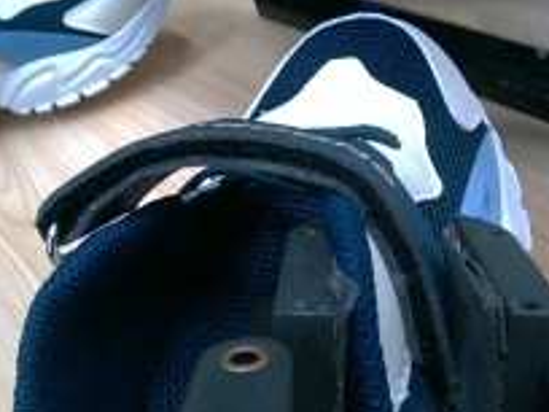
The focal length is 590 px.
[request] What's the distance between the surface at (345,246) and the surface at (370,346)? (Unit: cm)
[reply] It comes to 1.7 centimetres.
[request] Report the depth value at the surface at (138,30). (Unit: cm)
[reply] I'd estimate 35.0 centimetres.
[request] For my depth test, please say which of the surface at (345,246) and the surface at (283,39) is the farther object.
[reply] The surface at (283,39) is the more distant one.
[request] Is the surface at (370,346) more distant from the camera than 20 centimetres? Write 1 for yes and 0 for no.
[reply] 0
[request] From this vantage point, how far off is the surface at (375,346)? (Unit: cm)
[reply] The camera is 8.3 centimetres from the surface at (375,346).
